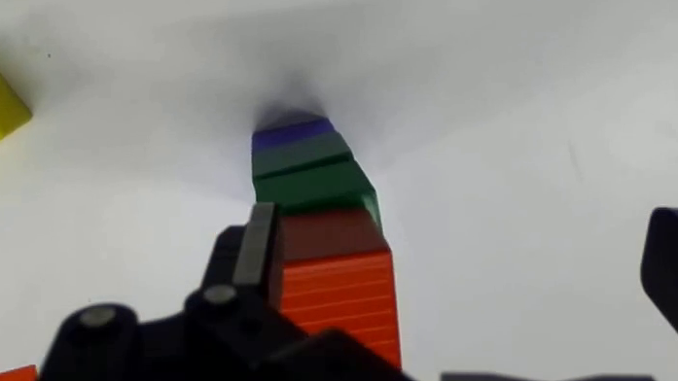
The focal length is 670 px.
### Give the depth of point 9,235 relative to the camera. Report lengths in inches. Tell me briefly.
The range from the camera to point 9,235 is 16.0 inches.

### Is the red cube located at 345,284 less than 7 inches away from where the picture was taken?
No.

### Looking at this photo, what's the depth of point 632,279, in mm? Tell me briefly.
The camera sees point 632,279 at a depth of 477 millimeters.

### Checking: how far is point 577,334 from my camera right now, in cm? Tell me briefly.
Point 577,334 sits 48.3 centimeters from the camera.

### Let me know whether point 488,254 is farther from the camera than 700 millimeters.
No.

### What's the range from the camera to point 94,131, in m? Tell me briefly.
Point 94,131 lies at roughly 0.396 meters from the camera.

